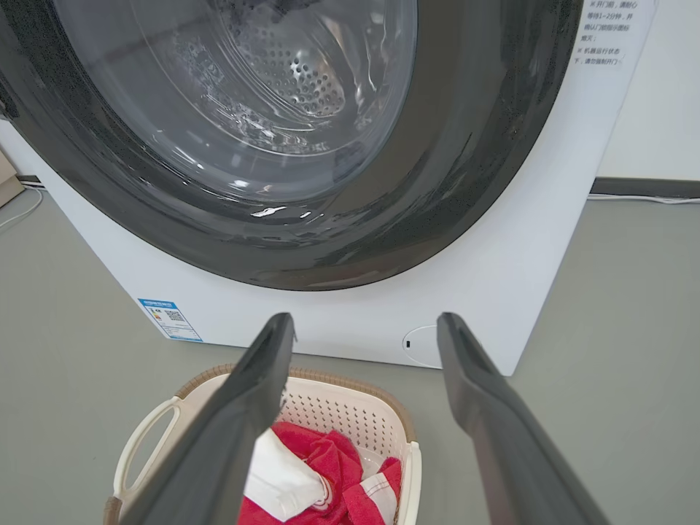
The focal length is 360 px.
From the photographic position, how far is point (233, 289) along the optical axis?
0.51 metres

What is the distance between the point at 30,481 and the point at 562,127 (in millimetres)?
820

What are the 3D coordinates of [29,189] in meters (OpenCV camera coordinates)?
(-1.052, -0.238, 1.164)

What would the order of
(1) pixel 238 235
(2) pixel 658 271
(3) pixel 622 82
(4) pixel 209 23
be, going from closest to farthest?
(3) pixel 622 82
(4) pixel 209 23
(1) pixel 238 235
(2) pixel 658 271

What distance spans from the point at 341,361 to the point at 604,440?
0.37m

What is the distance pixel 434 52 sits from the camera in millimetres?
231

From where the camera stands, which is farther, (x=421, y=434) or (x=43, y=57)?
(x=421, y=434)

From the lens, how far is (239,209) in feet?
1.27

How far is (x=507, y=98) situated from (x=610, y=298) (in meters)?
0.51

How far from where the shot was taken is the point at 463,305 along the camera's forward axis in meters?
0.43

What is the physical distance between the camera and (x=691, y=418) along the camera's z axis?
437 millimetres

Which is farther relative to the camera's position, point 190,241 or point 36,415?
point 36,415

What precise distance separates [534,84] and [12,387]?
36.37 inches

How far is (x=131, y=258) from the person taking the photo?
51.2 cm

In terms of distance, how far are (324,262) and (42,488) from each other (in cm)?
55.8

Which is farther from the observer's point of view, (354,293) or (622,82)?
(354,293)

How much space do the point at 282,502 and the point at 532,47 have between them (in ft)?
1.44

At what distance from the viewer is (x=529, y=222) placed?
329 millimetres

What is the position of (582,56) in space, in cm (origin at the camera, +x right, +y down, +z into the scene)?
(15.3, -13.5, 22.6)

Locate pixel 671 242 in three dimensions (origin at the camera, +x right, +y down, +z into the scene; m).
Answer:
(0.593, -0.037, 0.631)

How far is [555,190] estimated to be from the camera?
29.9cm

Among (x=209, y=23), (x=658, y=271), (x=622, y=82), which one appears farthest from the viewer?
(x=658, y=271)

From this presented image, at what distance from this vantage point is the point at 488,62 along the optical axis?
0.717 feet
